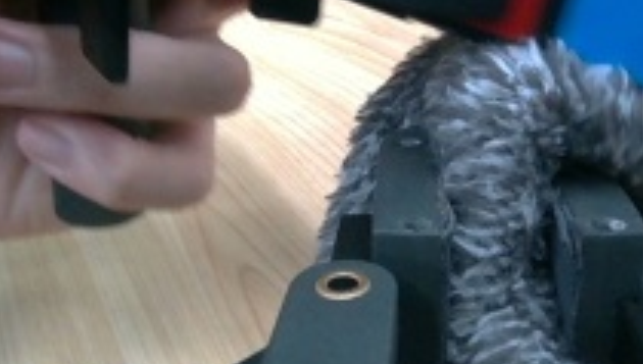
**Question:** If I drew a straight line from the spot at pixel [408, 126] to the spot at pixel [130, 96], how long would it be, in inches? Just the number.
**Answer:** 3

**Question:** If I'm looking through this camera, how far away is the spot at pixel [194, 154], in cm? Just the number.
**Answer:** 17

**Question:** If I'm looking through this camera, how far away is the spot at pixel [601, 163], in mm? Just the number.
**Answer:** 77

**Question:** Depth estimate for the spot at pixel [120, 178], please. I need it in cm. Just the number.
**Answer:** 16

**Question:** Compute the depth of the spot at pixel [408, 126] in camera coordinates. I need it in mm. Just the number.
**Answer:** 89

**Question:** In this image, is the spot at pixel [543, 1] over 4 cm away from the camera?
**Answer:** yes

